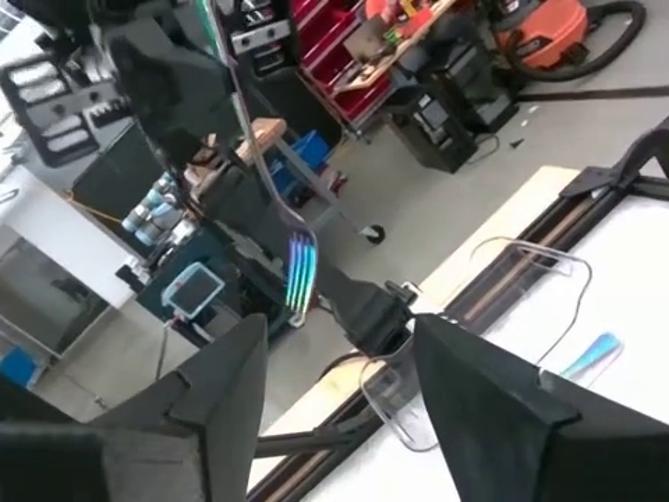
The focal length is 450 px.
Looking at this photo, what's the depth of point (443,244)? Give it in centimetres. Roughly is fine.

Roughly 239 cm.

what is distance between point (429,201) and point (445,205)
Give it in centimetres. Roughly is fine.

It's about 18 cm.

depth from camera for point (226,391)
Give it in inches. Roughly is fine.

Roughly 3 in from the viewpoint.

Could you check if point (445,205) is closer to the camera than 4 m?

yes

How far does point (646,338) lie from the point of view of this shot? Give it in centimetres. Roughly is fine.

I'd say 48 cm.

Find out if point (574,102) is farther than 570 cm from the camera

no

